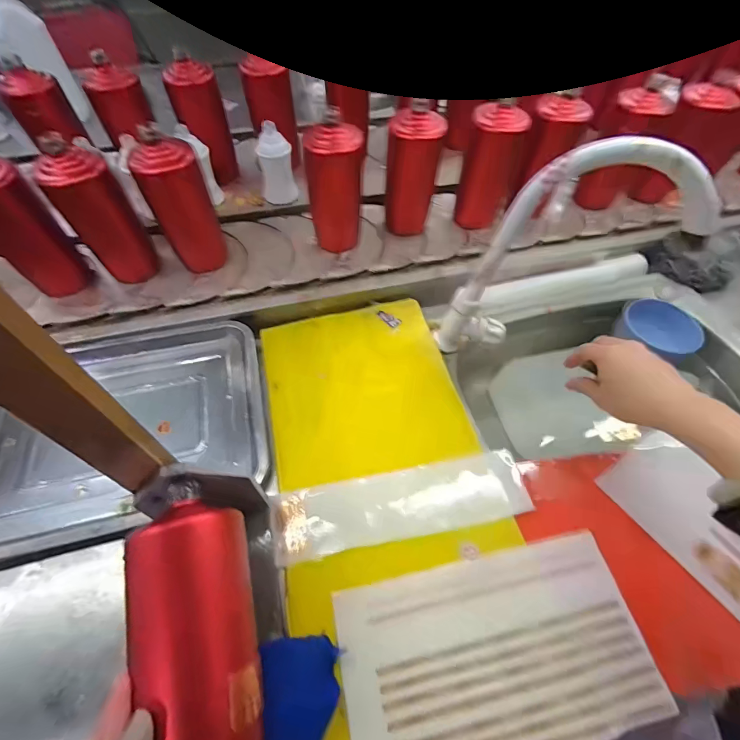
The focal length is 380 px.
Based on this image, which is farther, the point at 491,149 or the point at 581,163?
the point at 491,149

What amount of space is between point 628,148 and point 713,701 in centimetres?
92.5

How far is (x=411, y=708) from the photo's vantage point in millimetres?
317

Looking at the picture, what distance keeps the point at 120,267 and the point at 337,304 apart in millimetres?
342

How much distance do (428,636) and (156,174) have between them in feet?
1.99

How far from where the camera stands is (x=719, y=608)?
0.36 m

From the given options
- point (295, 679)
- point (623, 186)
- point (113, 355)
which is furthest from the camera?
point (623, 186)

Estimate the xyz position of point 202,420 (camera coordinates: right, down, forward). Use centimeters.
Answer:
(-20.9, 6.3, 46.9)

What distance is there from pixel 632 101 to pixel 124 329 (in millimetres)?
855

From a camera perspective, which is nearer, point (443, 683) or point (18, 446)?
point (443, 683)

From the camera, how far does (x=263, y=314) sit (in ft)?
1.86

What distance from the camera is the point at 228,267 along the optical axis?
61.3 centimetres

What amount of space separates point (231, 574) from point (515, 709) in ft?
0.87

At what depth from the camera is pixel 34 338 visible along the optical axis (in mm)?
193

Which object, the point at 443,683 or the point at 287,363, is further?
the point at 287,363

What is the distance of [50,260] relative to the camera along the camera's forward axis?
1.853 ft

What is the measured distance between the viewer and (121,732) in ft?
0.72

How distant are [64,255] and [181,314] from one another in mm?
199

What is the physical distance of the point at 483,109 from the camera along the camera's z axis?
1.785 ft

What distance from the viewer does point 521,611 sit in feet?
1.18

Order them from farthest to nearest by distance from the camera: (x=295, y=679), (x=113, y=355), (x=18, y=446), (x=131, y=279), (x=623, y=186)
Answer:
1. (x=623, y=186)
2. (x=131, y=279)
3. (x=113, y=355)
4. (x=18, y=446)
5. (x=295, y=679)

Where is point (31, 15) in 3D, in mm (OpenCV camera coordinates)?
(-709, -741, 787)

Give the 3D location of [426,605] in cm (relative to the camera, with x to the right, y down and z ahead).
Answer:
(5.4, 22.8, 36.3)
